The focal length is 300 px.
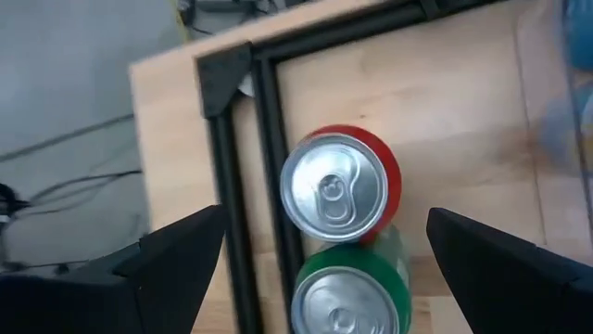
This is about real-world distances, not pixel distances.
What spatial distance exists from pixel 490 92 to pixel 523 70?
0.086 feet

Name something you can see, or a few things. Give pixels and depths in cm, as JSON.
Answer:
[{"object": "black frame rail", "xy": [222, 176], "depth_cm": 29.6}]

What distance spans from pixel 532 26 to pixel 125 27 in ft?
5.69

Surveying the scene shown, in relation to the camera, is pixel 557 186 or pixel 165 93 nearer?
pixel 557 186

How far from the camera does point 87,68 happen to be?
156.7 cm

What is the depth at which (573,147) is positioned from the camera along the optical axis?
21.6 cm

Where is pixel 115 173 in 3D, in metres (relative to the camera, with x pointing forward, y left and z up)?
(1.451, 0.897, -0.020)

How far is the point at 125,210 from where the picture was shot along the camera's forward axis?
56.22 inches

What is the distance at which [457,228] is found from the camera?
0.09 m

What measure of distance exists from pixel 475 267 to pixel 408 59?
0.700 feet

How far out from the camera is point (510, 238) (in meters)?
0.08

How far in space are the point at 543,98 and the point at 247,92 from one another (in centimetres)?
24.0

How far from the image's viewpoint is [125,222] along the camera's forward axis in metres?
1.43

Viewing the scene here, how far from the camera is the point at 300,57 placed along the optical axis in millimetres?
284

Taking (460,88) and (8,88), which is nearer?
(460,88)

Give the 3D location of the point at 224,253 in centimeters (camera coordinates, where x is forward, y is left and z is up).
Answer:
(30.6, 7.6, -8.6)

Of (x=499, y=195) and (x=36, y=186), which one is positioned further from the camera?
(x=36, y=186)

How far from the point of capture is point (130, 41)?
1.46 m
